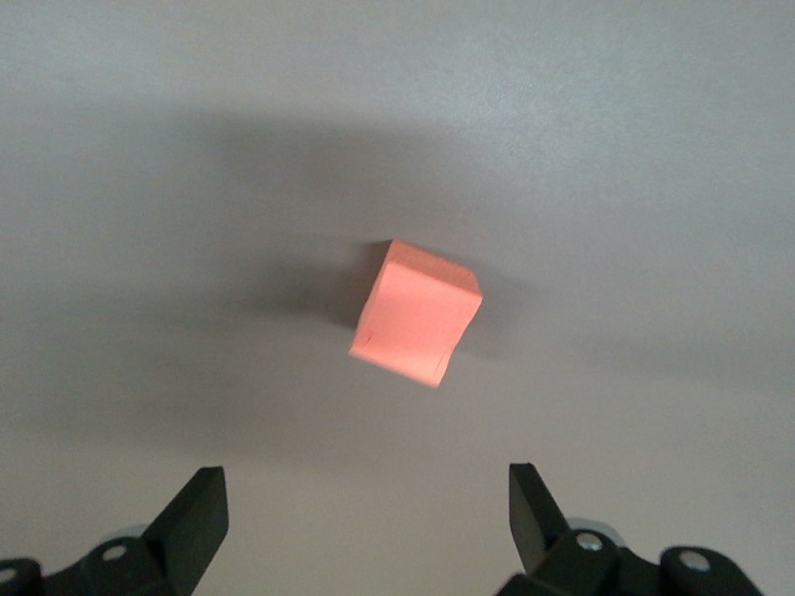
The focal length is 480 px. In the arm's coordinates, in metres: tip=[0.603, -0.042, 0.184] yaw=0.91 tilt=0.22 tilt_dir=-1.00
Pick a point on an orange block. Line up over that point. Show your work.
Orange block: at (416, 314)
Going straight down, the gripper lands at: (396, 329)
Offset right in the image ≈ 0.013 m
Offset up in the image ≈ 0.010 m
Image right, in the arm's axes = (cos(yaw), sin(yaw)) = (cos(0.91), sin(0.91)) = (0.614, 0.790)
Image up, in the arm's axes = (-sin(yaw), cos(yaw)) = (-0.790, 0.614)
Move = offset right × image right + offset up × image up = 0.013 × (0.614, 0.790) + 0.010 × (-0.790, 0.614) = (0.000, 0.016) m
Target = tip + move = (0.603, -0.042) + (0.000, 0.016) = (0.603, -0.026) m
Length of the move = √(0.000² + 0.016²) = 0.016 m
Lined up already (within 0.02 m)? 0.016 < 0.02, so yes
